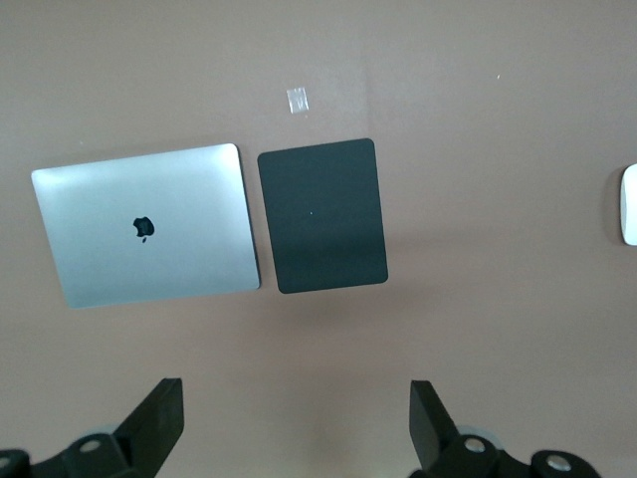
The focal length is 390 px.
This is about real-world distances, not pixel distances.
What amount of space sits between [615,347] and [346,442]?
0.435m

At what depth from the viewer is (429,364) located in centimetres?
58.9

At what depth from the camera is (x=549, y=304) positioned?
0.559 metres

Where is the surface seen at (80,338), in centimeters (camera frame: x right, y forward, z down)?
(-38.5, 61.0, 15.1)

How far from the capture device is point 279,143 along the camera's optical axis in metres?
0.530

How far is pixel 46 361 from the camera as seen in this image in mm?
623

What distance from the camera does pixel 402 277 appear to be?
22.12 inches

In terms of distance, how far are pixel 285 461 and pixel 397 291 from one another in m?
0.349

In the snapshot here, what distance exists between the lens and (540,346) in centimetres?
57.4

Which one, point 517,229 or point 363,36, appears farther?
point 517,229

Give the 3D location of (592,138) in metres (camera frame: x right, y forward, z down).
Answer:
(0.360, 0.507, -0.139)

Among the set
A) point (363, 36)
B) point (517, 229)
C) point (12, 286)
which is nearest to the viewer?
point (363, 36)

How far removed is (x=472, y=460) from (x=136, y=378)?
0.644 meters

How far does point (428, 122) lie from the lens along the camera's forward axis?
51.4 cm

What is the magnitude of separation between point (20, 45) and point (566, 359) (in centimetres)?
89.7

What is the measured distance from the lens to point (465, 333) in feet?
1.887
